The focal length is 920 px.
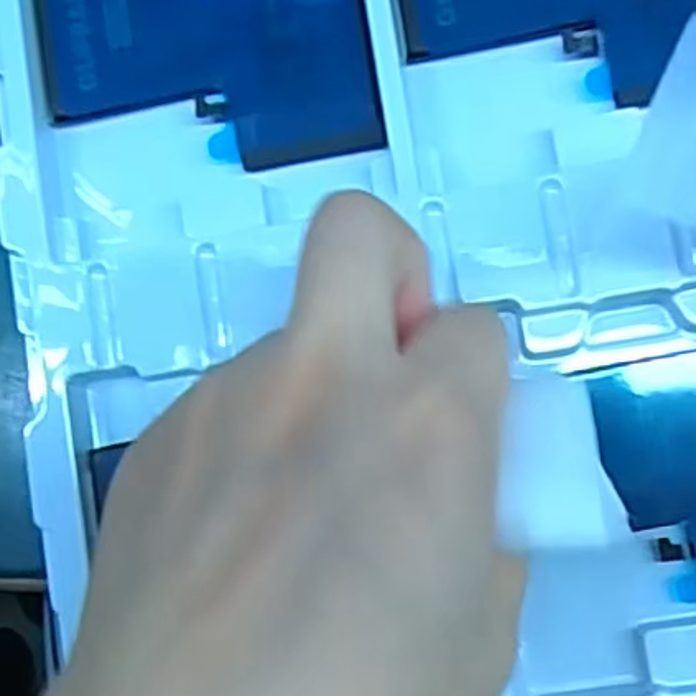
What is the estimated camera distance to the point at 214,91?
0.26 metres

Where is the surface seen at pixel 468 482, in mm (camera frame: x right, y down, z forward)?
(21, 24, 162)

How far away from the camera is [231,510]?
6.31 inches

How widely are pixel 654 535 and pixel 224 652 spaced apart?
0.13m

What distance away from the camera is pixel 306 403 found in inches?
6.61

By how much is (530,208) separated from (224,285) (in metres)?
0.08

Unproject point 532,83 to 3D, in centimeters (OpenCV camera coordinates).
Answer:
(4.9, -7.0, 24.8)

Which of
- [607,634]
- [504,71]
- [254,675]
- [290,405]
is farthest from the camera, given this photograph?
[504,71]

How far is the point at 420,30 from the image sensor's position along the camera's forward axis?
0.25 metres

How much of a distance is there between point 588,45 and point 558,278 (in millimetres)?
64

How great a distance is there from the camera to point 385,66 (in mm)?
245

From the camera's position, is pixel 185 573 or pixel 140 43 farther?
pixel 140 43

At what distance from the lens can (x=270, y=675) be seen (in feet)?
0.47

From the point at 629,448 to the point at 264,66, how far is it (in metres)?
0.14

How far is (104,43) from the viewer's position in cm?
26.1

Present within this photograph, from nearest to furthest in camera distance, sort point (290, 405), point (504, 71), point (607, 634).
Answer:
1. point (290, 405)
2. point (607, 634)
3. point (504, 71)

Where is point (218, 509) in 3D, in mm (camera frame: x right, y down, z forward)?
(-23, 28, 161)

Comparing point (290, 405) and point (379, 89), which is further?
point (379, 89)

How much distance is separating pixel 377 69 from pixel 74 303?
0.10 metres

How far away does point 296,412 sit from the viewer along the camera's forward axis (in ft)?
0.55

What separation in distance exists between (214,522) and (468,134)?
0.442 ft

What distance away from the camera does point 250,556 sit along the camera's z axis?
15.4 centimetres
